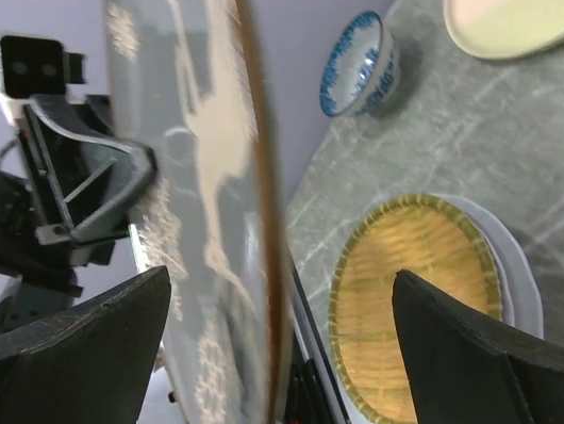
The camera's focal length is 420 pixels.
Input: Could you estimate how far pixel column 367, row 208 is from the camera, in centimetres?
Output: approx. 47.4 centimetres
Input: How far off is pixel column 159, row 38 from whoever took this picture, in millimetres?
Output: approx. 165 millimetres
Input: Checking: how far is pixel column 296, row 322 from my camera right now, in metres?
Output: approx. 0.554 metres
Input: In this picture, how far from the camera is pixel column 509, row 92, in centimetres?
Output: approx. 33.3 centimetres
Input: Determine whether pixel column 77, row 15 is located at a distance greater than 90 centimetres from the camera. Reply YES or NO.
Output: NO
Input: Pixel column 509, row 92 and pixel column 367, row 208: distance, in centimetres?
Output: approx. 18.9 centimetres
